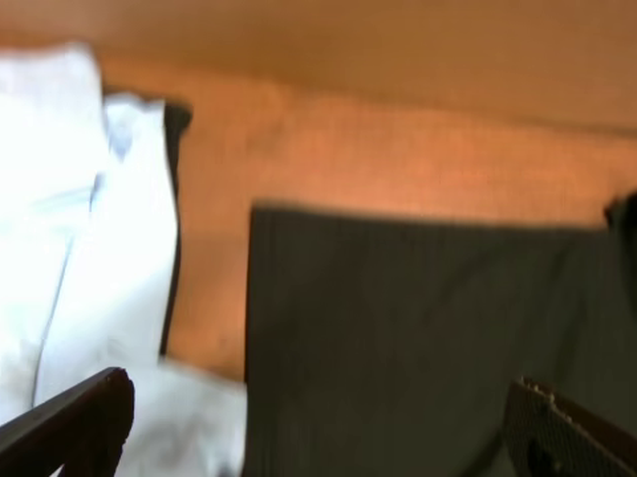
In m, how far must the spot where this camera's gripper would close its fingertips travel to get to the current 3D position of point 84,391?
0.046

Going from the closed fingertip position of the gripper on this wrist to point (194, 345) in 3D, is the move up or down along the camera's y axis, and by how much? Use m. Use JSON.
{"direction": "down", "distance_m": 0.058}

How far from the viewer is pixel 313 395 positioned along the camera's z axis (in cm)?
37.1

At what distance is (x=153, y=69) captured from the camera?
420 mm

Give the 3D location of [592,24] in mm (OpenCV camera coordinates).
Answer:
(200, -157, 311)

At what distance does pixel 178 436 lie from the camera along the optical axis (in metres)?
0.342

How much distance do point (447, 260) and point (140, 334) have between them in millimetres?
283

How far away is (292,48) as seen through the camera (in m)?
0.375

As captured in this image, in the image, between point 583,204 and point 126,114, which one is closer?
point 126,114

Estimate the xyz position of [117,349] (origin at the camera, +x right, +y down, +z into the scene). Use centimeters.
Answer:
(-16.1, 8.9, 34.4)

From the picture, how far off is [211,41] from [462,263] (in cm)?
30.7

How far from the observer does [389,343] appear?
389 millimetres

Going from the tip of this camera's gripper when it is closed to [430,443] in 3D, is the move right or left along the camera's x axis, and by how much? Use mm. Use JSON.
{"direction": "right", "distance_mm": 98}

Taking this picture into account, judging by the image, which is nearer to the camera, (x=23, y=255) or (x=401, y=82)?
(x=23, y=255)

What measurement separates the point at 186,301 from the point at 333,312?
0.427 ft

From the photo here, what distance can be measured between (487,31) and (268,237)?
0.247m

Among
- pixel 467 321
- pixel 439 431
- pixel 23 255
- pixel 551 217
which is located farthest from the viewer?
pixel 551 217

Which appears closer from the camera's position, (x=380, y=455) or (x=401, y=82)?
(x=380, y=455)

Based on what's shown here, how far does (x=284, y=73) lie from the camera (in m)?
0.419

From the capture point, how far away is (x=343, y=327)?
38.7cm

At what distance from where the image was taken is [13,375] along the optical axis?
0.320 meters

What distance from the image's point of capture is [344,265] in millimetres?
400

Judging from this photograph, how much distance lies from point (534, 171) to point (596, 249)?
101mm

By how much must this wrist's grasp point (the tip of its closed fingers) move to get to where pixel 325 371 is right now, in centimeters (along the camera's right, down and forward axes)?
(0.7, 8.3, 28.2)

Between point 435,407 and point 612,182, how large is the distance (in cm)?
30.8

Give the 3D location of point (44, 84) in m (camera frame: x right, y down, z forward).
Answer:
(-0.246, -0.139, 0.386)

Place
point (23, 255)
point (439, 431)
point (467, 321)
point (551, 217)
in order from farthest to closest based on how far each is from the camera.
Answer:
point (551, 217) → point (467, 321) → point (439, 431) → point (23, 255)
